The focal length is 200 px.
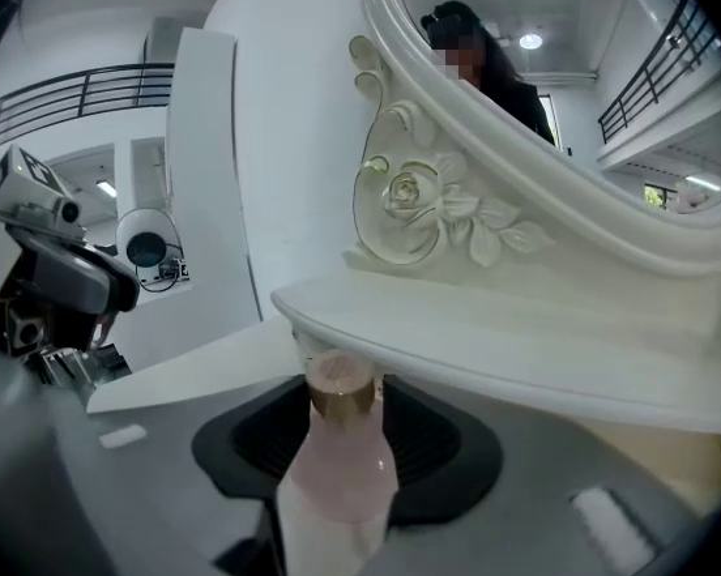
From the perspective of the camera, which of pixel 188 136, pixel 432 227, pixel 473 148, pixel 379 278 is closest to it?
pixel 473 148

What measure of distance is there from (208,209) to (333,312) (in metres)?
0.733

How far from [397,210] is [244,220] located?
714mm

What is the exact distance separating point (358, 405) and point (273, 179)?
1.837 ft

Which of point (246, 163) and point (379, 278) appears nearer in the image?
point (379, 278)

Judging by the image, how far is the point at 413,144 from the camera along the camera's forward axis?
175 millimetres

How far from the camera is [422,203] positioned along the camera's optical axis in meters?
0.175

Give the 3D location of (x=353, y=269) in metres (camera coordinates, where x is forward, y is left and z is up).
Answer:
(0.280, 0.010, 0.026)

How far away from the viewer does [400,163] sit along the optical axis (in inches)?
7.57

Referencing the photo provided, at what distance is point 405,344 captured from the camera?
125 mm

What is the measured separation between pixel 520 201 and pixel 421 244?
0.104m

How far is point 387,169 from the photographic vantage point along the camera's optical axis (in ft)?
0.670

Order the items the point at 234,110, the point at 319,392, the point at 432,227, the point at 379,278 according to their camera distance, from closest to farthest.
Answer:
the point at 319,392 < the point at 432,227 < the point at 379,278 < the point at 234,110

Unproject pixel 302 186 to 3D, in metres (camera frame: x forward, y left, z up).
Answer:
(0.387, 0.125, 0.223)

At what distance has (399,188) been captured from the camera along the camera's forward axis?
0.188 meters

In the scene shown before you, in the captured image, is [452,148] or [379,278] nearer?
[452,148]

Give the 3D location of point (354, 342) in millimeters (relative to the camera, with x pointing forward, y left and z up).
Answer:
(132, 4, -37)

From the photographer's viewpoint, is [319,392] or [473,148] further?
[473,148]

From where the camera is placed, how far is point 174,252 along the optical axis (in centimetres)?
65.4

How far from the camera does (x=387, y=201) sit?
203 millimetres

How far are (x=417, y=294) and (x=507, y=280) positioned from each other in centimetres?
8.8

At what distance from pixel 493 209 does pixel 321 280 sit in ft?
0.680

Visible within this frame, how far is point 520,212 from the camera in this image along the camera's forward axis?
139 millimetres
